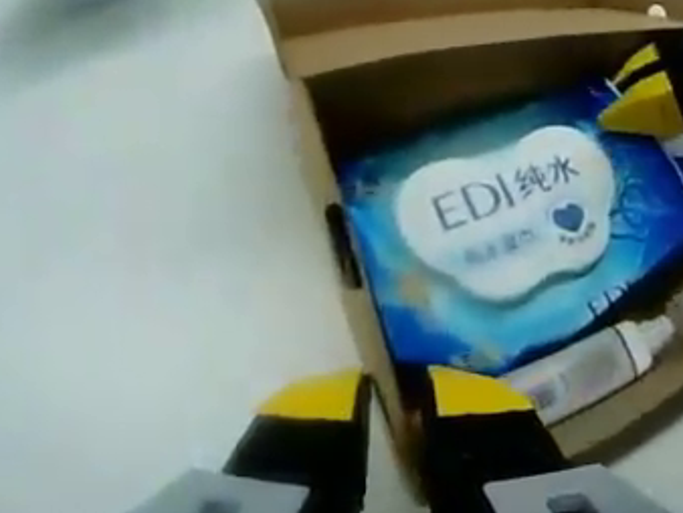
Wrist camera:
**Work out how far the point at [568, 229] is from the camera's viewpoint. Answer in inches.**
Approximately 6.9 inches.

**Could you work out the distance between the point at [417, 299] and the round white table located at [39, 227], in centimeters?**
Approximately 25.3 centimeters.

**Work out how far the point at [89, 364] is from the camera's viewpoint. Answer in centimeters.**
Approximately 20.1 centimeters.

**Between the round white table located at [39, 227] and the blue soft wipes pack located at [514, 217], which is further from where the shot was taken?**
The round white table.

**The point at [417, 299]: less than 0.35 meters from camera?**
Yes.

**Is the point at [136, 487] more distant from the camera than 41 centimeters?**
No.

